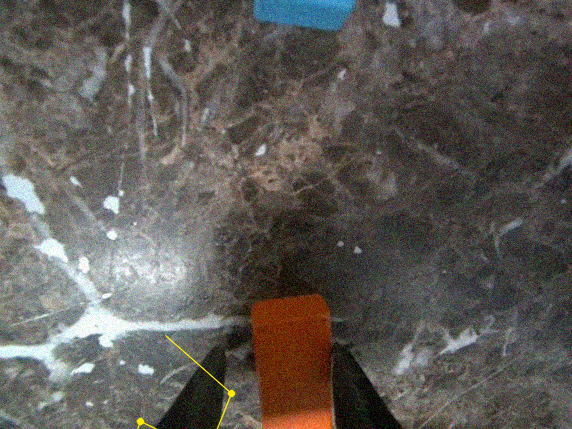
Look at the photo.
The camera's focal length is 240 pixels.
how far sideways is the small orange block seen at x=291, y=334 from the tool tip right 0.2 inches
